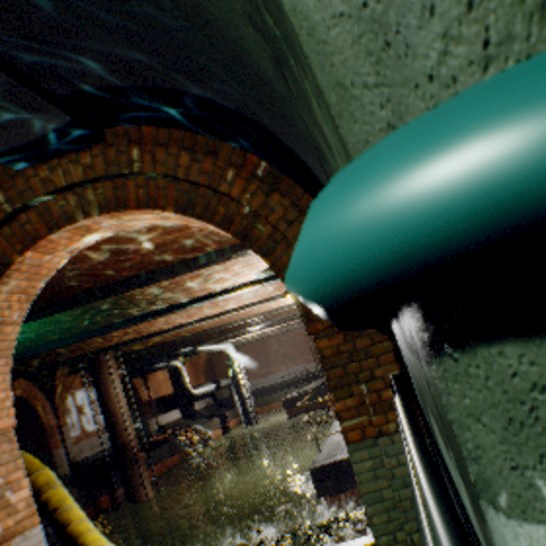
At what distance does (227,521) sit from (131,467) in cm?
1078

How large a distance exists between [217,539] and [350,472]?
63.4 feet

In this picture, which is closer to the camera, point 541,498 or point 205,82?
point 541,498

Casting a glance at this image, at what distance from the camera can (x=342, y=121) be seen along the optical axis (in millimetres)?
678

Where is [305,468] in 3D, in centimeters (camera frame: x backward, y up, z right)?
(-3719, -1204, 212)

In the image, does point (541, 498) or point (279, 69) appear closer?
point (541, 498)

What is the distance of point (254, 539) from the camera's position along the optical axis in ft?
93.9

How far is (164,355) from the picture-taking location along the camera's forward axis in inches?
1320

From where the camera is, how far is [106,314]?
51.5 ft

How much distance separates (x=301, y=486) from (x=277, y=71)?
3615cm

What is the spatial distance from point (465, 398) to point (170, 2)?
2447 mm

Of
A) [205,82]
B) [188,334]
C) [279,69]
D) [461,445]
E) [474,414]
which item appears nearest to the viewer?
[474,414]

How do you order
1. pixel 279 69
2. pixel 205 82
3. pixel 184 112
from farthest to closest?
pixel 184 112 → pixel 205 82 → pixel 279 69

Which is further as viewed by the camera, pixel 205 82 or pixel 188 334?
pixel 188 334

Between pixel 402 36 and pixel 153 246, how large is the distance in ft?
32.4

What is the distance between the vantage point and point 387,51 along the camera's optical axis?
54cm

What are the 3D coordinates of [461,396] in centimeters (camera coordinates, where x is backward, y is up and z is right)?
(-58, -12, 19)

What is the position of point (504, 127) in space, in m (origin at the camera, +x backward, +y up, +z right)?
(-0.38, 0.09, 0.14)

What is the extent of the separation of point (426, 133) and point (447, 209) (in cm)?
6

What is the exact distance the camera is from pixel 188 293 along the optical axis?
15621 millimetres

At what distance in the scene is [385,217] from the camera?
0.43 m

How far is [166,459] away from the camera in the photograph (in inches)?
1206

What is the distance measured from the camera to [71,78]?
4.64m
